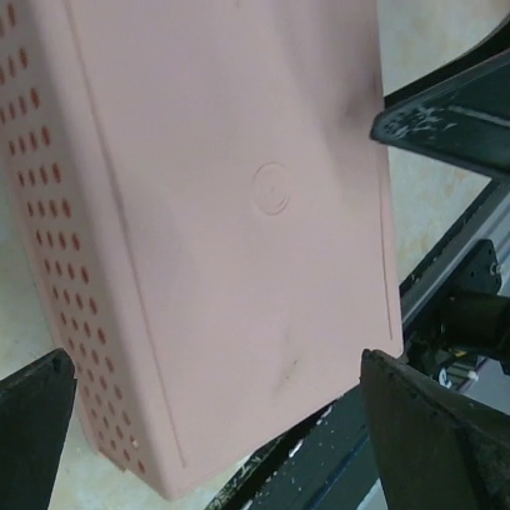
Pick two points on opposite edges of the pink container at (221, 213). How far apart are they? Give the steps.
True size ≈ 20.6 cm
Opposite edges: (28, 252), (390, 224)
Size in the image = √((390 − 28)² + (252 − 224)²) = 363 px
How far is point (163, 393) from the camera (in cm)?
22.0
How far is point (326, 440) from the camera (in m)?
0.427
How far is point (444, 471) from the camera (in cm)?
9.3
